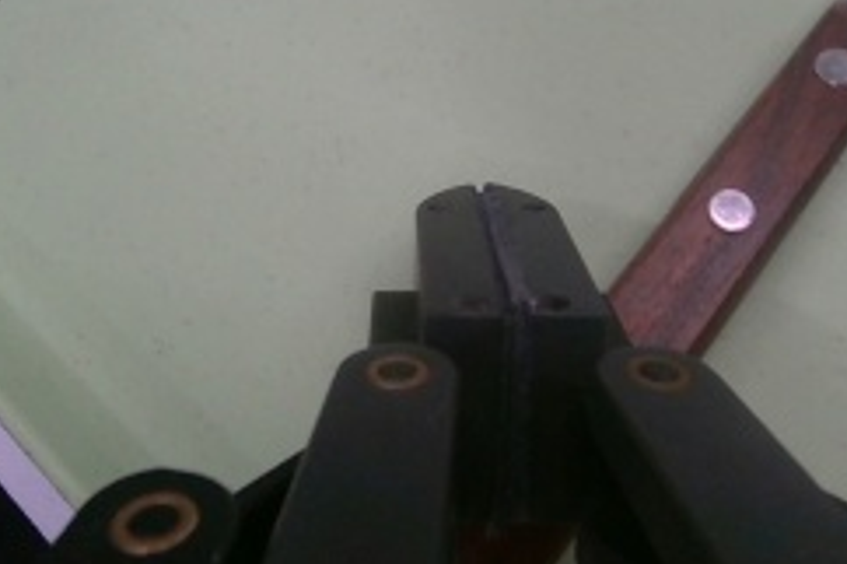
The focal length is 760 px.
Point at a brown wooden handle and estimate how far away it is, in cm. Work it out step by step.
Pixel: (684, 282)
Edge pixels: (715, 150), (798, 209)
Size in the image = √((798 - 715)² + (209 - 150)²) = 102 px
Physical size ≈ 1.4 cm
Distance = focal length · physical size / size in the image = 760 · 1.4 / 102 = 10.4 cm
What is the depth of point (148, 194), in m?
0.139
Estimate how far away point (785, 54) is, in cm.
12.3
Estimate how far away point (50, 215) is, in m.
0.142
